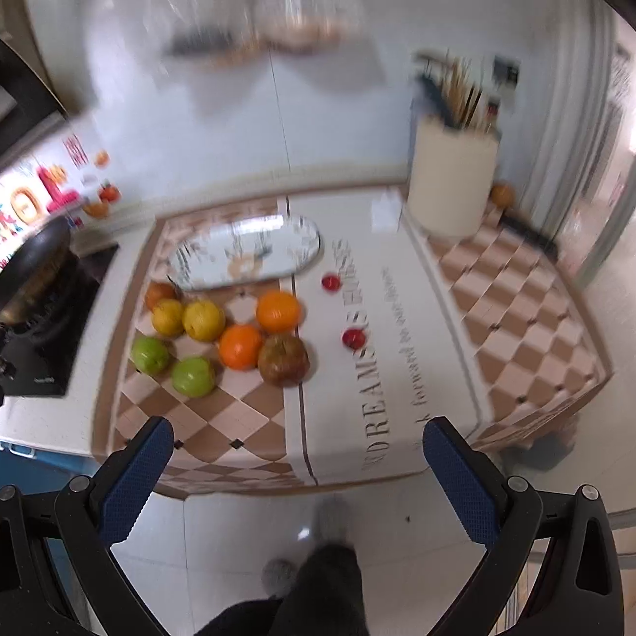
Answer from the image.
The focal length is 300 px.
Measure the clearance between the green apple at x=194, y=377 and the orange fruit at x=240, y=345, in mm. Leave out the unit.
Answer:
16
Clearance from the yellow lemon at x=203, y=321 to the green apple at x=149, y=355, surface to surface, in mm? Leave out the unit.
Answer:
38
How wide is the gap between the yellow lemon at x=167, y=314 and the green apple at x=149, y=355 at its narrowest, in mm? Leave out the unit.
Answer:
19
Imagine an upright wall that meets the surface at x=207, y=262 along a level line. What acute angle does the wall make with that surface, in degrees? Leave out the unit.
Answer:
89
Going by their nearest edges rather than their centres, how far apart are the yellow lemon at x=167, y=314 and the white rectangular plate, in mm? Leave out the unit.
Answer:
53
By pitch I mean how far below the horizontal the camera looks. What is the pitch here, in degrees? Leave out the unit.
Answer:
55
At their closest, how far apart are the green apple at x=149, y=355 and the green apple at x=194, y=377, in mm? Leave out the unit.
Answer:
33
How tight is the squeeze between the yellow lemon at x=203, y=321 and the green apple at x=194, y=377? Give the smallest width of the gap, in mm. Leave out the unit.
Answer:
39
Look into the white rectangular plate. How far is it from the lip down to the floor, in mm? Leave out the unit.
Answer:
18
